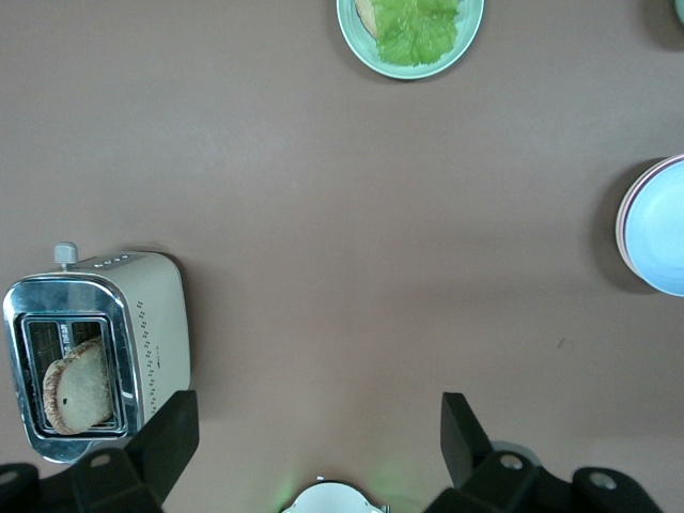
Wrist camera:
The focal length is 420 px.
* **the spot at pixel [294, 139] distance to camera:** 61.2 centimetres.
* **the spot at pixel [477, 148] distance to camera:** 61.2 centimetres.
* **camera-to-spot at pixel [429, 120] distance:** 60.6 centimetres.
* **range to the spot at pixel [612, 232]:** 63.3 centimetres.
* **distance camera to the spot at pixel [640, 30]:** 58.1 centimetres.
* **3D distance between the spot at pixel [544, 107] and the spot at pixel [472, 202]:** 16.9 centimetres.
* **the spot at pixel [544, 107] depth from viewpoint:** 60.1 centimetres.
